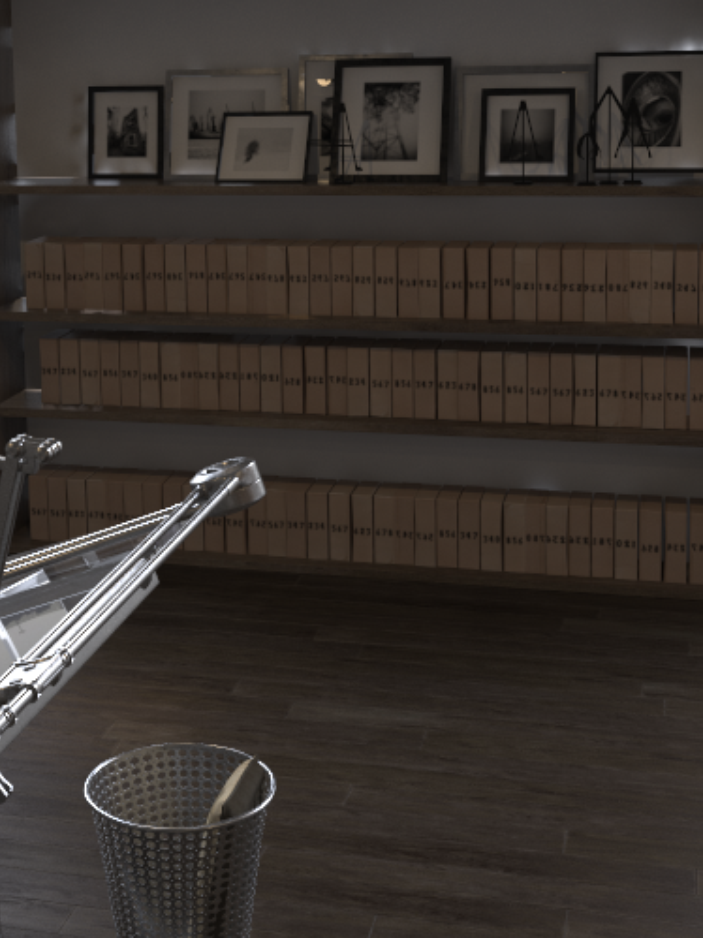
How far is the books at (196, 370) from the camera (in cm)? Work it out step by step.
Opposite edges: (195, 339), (195, 409)
True size ≈ 23.3 cm
Apparent size = 409 - 339 = 70 px
Focal length ≈ 1660 px
Depth = focal length · true size / apparent size = 1660 · 23.3 / 70 = 552.5 cm
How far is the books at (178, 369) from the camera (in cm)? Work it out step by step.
Opposite edges: (178, 340), (180, 408)
True size ≈ 22.6 cm
Apparent size = √((180 - 178)² + (408 - 340)²) = 68 px
Depth = focal length · true size / apparent size = 1660 · 22.6 / 68 = 551.7 cm
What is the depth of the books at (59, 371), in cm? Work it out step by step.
Opposite edges: (58, 338), (61, 404)
True size ≈ 22.6 cm
Apparent size = √((61 - 58)² + (404 - 338)²) = 66 px
Depth = focal length · true size / apparent size = 1660 · 22.6 / 66 = 568.4 cm
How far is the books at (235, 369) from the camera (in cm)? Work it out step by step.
Opposite edges: (231, 340), (233, 412)
True size ≈ 23.5 cm
Apparent size = √((233 - 231)² + (412 - 340)²) = 72 px
Depth = focal length · true size / apparent size = 1660 · 23.5 / 72 = 541.8 cm
